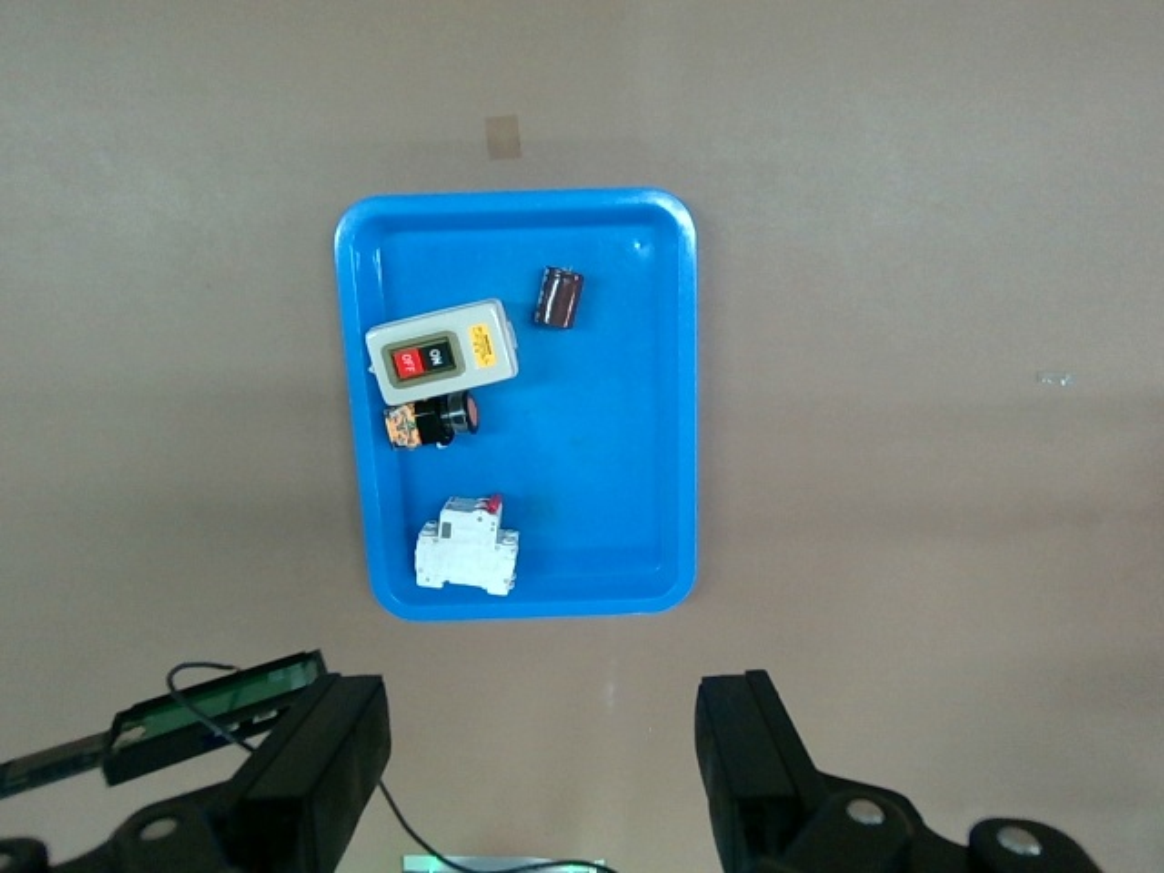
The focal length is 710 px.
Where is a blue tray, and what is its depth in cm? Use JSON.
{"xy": [584, 441], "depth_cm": 57.5}
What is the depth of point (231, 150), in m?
0.52
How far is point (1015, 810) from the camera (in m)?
0.67
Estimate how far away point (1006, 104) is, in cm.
52.0
